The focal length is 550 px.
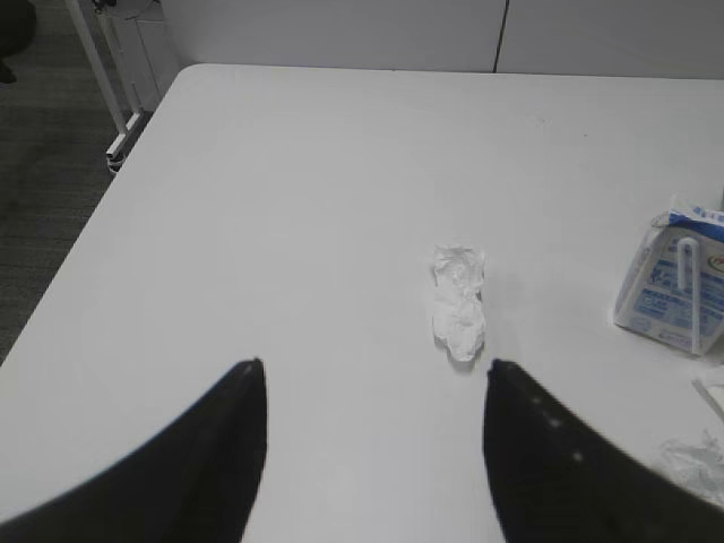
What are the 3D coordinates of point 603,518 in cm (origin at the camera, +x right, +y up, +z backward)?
(2.8, -3.1, -6.6)

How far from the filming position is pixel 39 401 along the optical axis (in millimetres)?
386

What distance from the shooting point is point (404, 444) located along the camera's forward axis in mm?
365

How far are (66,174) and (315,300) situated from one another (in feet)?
4.614

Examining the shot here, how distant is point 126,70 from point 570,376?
56.46 inches

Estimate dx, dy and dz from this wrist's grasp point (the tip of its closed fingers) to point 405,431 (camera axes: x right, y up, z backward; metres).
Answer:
(0.025, -0.085, -0.251)

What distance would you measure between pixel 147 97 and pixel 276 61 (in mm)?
982

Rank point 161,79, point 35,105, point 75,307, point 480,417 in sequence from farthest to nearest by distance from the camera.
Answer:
point 35,105, point 161,79, point 75,307, point 480,417

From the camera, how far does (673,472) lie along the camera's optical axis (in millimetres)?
346

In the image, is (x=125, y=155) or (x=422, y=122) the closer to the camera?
(x=422, y=122)

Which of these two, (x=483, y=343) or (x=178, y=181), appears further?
(x=178, y=181)

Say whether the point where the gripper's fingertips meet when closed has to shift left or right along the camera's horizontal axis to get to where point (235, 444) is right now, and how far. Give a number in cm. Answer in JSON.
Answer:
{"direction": "left", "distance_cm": 2.5}

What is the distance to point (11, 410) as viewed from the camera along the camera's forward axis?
381 mm

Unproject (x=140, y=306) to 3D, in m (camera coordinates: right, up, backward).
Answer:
(-0.178, -0.040, -0.442)

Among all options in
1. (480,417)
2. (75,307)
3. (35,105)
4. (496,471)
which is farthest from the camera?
(35,105)

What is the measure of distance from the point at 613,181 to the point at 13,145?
1727 millimetres

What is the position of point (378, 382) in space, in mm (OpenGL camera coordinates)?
(9, -91, -395)

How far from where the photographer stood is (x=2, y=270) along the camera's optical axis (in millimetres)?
1333

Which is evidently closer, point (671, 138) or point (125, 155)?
point (671, 138)

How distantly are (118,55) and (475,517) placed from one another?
4.786 ft

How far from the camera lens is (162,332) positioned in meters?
0.425

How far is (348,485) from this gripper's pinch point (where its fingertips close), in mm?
253

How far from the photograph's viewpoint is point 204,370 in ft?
1.320

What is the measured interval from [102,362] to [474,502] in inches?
10.85

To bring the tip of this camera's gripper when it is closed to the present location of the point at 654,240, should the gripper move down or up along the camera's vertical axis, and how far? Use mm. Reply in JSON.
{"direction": "up", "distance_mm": 42}

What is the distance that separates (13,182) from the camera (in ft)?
5.093

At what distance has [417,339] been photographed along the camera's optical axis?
42.0 cm
